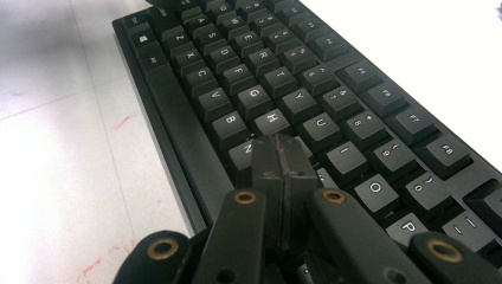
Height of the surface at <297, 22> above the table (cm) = 1.9
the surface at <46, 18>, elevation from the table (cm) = 0.0
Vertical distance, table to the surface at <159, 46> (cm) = 1.8
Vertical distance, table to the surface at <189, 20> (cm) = 2.0
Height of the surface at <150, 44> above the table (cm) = 1.8
